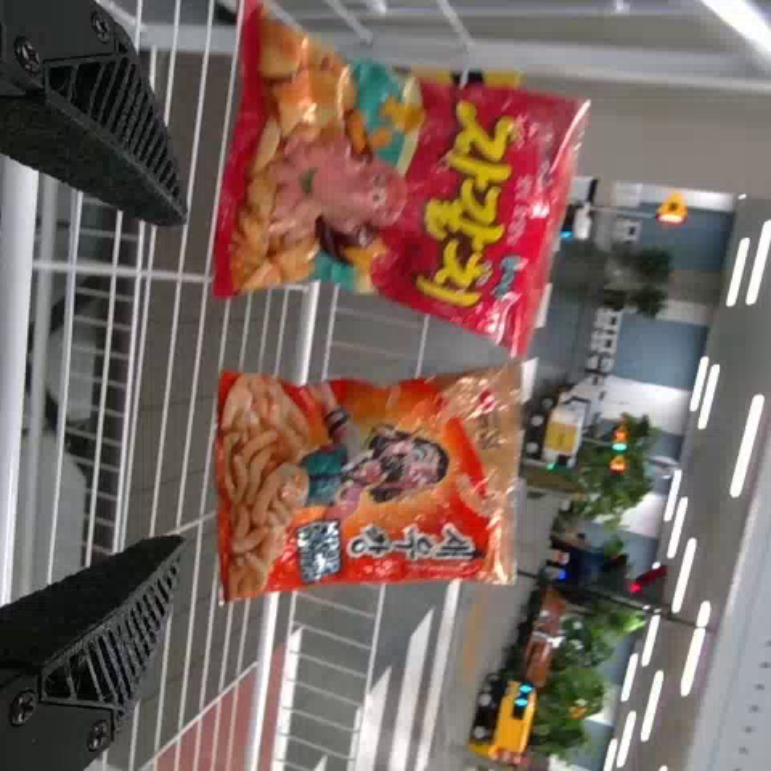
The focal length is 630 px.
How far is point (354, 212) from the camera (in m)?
0.37
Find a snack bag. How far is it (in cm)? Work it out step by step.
Position in the image: (352, 481)
Opposite edges: (219, 486), (515, 478)
Span in the image = √((515 − 219)² + (486 − 478)²) = 296 px
Physical span ≈ 20.6 cm
Depth = focal length × physical span / span in the image = 630 × 20.6 / 296 = 43.8 cm
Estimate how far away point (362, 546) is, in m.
0.45
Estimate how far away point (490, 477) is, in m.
0.45
